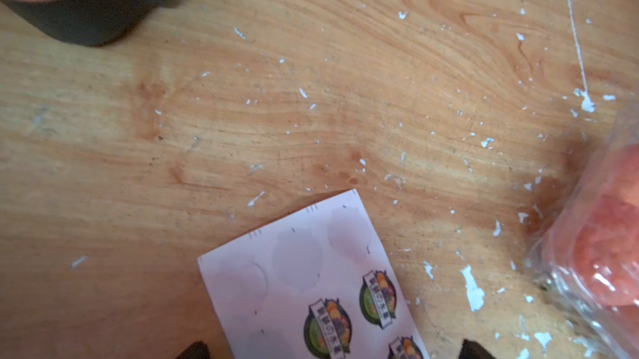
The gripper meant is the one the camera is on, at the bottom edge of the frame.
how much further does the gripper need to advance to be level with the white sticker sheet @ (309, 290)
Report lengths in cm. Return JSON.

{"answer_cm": 2.0}

